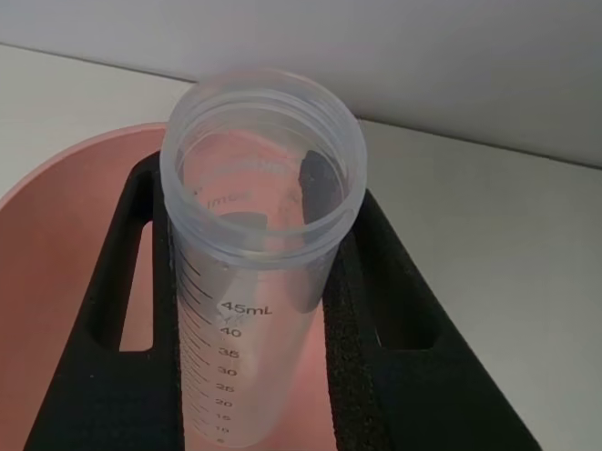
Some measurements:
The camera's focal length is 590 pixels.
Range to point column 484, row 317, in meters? 0.280
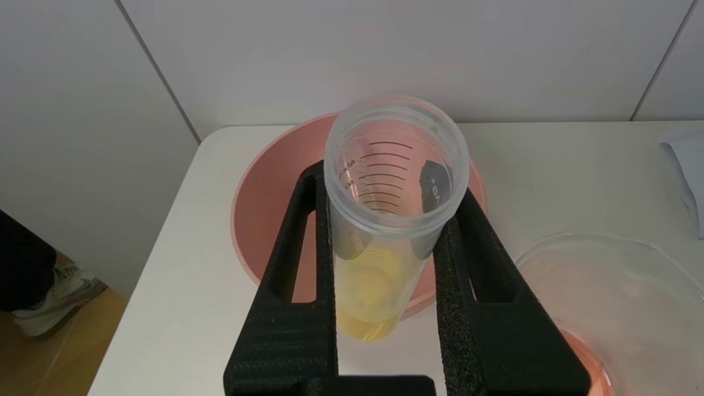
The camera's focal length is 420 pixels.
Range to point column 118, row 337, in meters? 0.296
